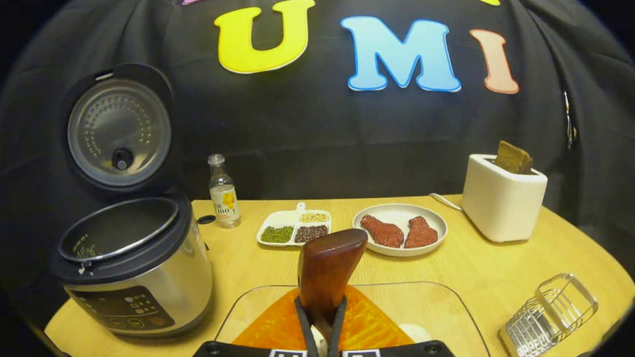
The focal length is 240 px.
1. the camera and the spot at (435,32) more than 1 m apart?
no
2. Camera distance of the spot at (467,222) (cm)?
47.1 cm
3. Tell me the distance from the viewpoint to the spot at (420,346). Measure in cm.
5.7 cm
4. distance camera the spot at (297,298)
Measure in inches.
4.4 in
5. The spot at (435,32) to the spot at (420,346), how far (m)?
0.851 m
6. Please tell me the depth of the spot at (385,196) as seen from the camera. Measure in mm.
703 mm
